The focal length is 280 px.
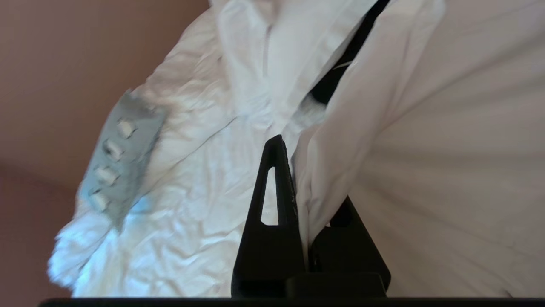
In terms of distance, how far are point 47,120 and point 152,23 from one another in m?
1.18

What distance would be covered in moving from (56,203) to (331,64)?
9.279 feet

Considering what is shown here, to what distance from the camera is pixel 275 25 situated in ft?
2.36

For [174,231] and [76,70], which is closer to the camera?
[174,231]

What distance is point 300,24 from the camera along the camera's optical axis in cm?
68.3

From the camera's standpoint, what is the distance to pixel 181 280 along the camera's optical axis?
0.90m

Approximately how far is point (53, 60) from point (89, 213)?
4.275 ft

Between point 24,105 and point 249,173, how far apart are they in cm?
219.7

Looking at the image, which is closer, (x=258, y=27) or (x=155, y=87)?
(x=258, y=27)

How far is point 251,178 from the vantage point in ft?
2.86

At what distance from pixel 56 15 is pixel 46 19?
71 millimetres

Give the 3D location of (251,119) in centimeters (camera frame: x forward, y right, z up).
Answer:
(99.8, -7.7, 13.1)

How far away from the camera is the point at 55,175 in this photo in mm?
2529

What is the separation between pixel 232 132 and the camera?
1065 mm

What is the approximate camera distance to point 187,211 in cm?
104.6

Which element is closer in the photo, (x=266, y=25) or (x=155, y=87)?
(x=266, y=25)

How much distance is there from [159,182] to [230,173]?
1.620 feet

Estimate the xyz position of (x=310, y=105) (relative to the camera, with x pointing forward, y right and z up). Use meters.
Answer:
(0.837, 0.116, 0.153)

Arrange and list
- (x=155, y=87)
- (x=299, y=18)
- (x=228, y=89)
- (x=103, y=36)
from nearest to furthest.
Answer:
(x=299, y=18) < (x=228, y=89) < (x=155, y=87) < (x=103, y=36)

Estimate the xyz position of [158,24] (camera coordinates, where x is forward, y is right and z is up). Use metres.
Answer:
(2.028, -0.852, 0.975)

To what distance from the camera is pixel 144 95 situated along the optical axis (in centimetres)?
129.6

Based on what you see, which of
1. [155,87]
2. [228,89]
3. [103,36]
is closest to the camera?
[228,89]

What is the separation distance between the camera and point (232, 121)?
1081 mm
